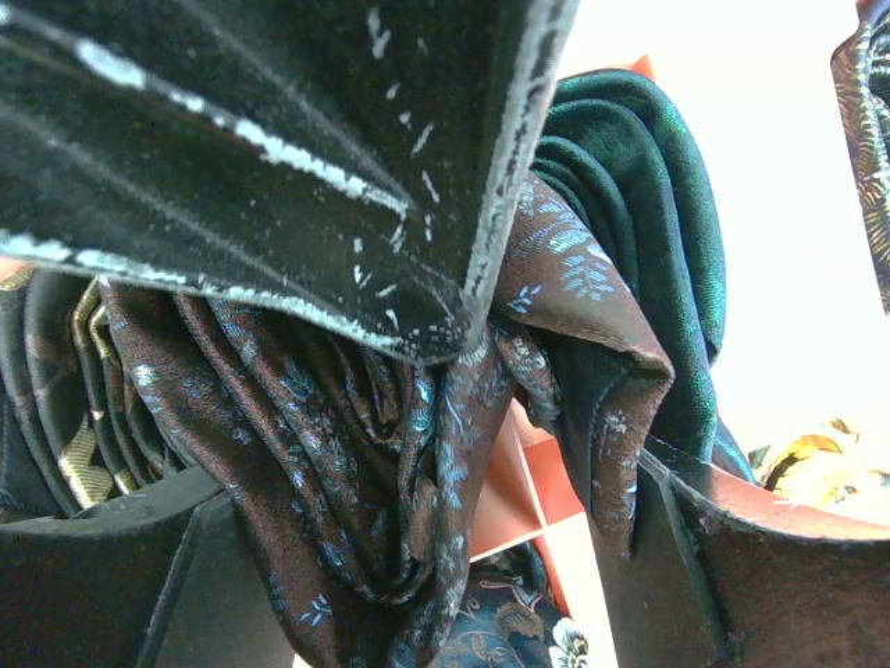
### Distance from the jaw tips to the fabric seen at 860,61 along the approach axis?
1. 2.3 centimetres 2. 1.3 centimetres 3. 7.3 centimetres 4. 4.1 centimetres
3.

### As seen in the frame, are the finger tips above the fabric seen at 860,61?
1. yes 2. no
2.

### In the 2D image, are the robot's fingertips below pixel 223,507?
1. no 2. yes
1.

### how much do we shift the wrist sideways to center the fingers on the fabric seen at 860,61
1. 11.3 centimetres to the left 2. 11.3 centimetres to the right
2.

